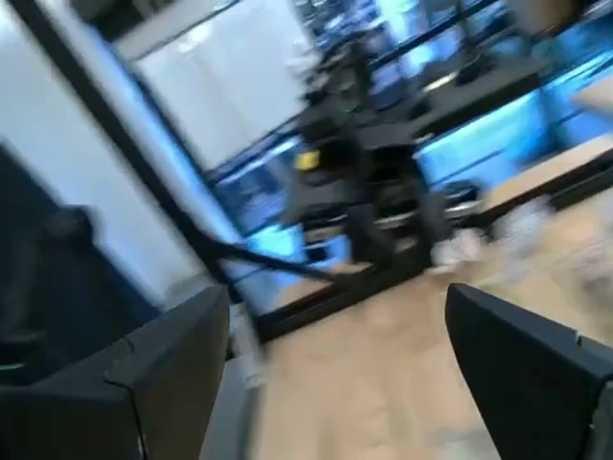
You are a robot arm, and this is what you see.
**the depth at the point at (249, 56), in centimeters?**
295.5 centimeters

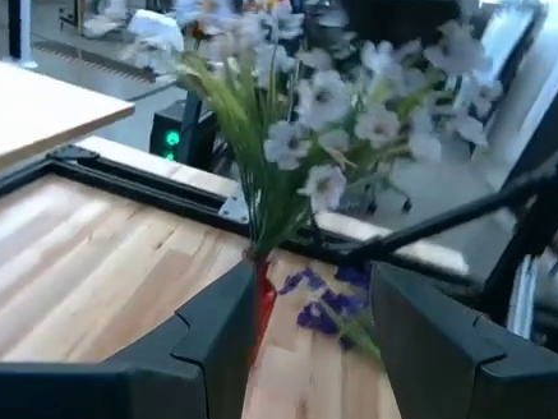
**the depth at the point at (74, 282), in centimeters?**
46.6 centimeters

